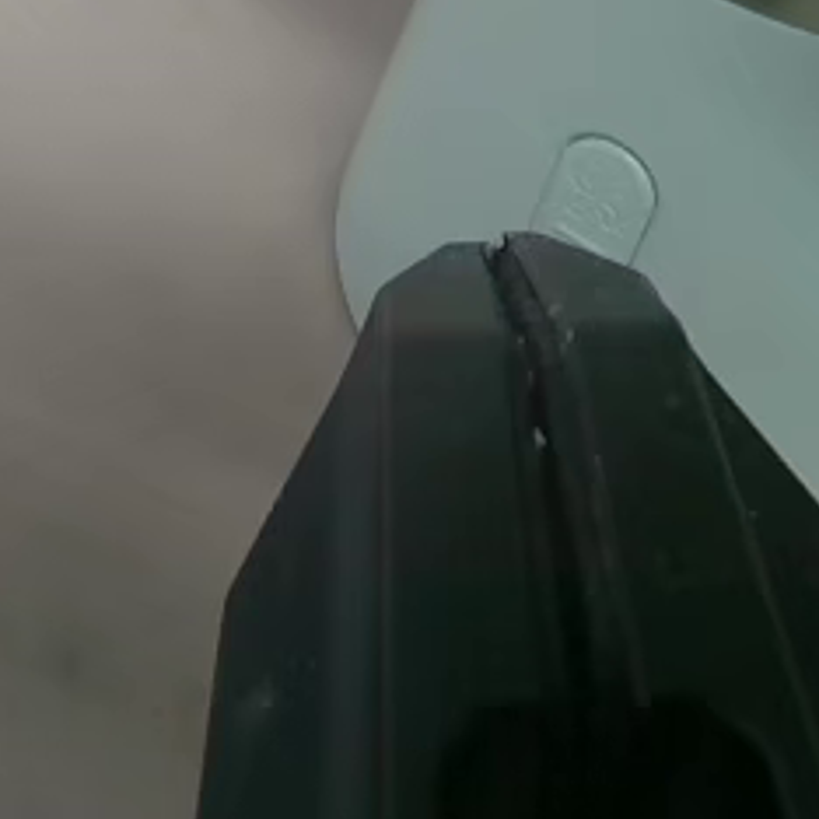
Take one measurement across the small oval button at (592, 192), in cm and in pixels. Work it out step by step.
Real span ≈ 1.1 cm
Edge pixels: (550, 174), (649, 218)
Apparent span = √((649 − 550)² + (218 − 174)²) = 108 px
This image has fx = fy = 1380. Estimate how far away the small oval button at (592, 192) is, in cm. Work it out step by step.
Depth = focal length × real span / apparent span = 1380 × 1.1 / 108 = 14.1 cm
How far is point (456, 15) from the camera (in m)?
0.142
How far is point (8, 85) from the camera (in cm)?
16.5
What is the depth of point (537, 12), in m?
0.133
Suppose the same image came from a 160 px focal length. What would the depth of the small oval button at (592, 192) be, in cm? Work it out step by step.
Depth = focal length × real span / apparent span = 160 × 1.1 / 108 = 1.6 cm
